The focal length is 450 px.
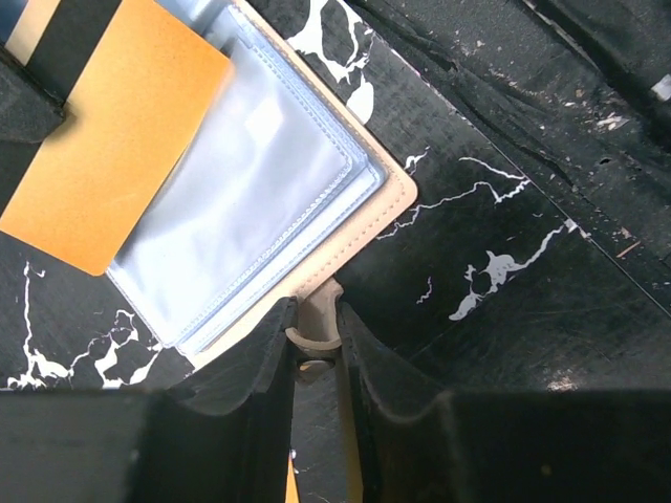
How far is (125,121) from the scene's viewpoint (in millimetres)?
137

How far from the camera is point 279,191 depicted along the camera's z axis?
14.3 cm

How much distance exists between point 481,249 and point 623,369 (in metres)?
0.053

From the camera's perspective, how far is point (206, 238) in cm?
15.3

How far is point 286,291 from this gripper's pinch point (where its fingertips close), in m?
0.011

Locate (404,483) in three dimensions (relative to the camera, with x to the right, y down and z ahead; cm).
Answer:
(0.7, 2.3, 4.5)

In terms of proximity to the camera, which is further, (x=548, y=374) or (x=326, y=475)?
(x=326, y=475)

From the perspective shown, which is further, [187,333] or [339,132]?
[187,333]

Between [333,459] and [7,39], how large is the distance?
172mm

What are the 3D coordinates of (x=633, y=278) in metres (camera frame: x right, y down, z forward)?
(0.087, 0.008, 0.133)

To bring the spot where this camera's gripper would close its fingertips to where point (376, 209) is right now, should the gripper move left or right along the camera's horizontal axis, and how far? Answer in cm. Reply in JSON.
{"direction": "right", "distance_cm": 2.0}

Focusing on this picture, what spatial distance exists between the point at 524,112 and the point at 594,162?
0.024 metres

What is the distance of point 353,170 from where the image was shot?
13.6 cm

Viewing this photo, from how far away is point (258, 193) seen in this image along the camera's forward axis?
14.5cm

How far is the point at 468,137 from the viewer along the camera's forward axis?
0.131 meters

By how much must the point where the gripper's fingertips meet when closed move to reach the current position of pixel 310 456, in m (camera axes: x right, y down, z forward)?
(-0.002, 0.057, 0.018)

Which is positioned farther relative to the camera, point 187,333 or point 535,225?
point 187,333

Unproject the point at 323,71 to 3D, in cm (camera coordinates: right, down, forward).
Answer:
(-0.4, -5.4, 13.7)

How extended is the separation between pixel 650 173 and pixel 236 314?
5.23 inches

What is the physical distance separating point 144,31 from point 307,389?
0.414ft

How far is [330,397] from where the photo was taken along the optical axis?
160 mm

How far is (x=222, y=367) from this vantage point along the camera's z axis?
8.7 cm

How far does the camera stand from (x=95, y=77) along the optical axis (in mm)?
131

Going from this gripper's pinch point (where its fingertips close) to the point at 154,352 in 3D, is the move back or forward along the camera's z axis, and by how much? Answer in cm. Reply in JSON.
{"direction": "forward", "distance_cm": 2.7}

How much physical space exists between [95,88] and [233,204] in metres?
0.053
